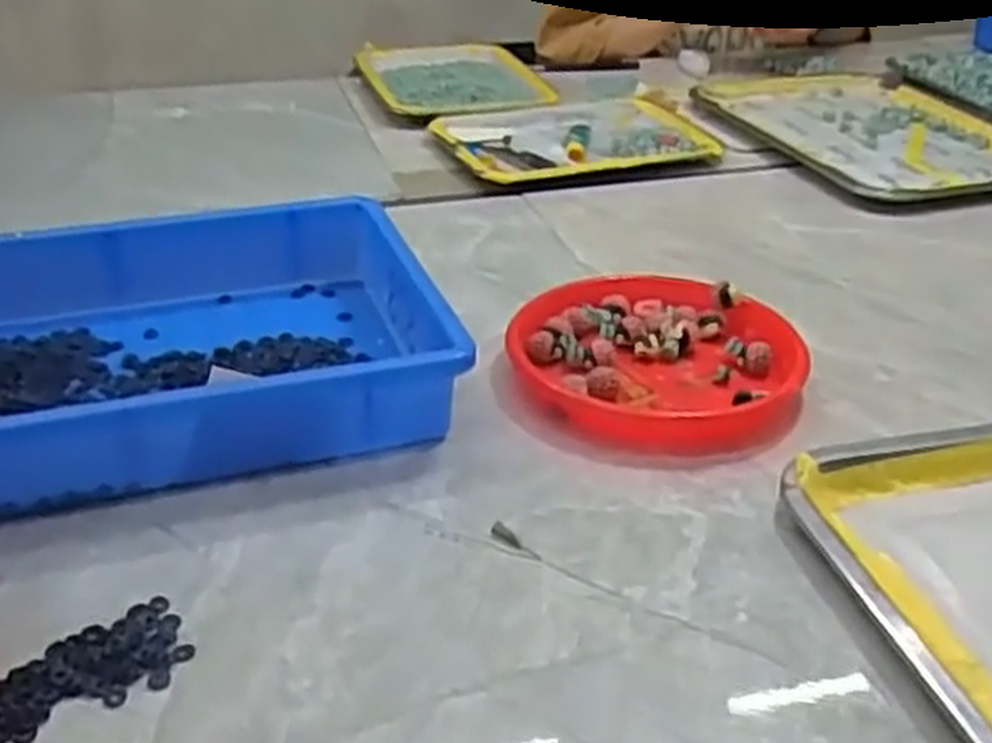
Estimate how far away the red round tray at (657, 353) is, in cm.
66.3
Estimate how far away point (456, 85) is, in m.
1.21
